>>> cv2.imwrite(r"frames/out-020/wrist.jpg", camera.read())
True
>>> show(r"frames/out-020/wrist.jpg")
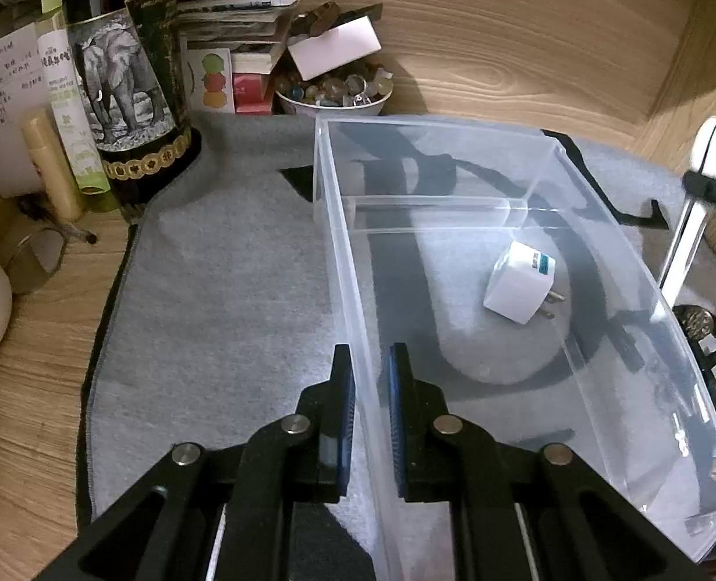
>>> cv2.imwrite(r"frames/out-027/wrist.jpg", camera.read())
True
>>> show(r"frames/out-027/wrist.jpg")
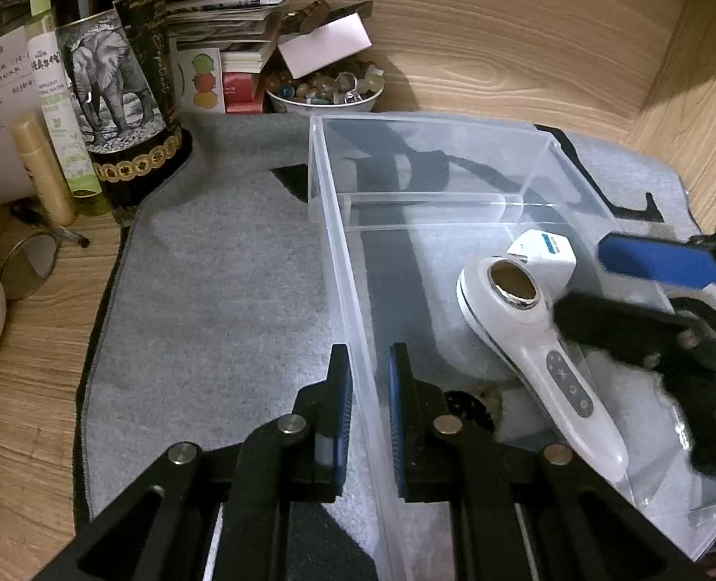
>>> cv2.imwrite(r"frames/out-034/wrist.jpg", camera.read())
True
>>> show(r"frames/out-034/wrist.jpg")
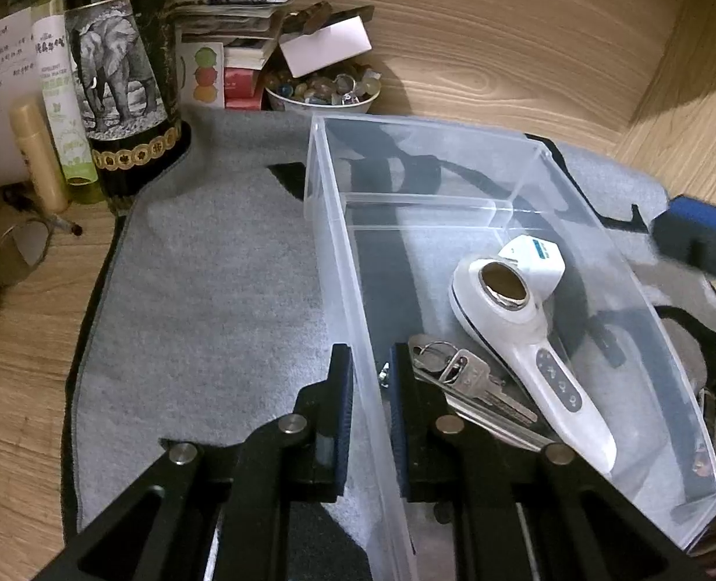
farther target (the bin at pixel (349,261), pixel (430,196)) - pixel (430,196)
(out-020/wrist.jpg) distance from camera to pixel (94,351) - 170 millimeters
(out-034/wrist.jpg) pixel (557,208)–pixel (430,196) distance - 89 millimeters
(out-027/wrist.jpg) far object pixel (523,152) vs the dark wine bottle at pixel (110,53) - pixel (523,152)
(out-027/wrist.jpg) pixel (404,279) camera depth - 212 millimeters
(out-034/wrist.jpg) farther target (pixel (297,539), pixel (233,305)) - pixel (233,305)
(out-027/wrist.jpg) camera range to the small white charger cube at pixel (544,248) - 185 millimeters
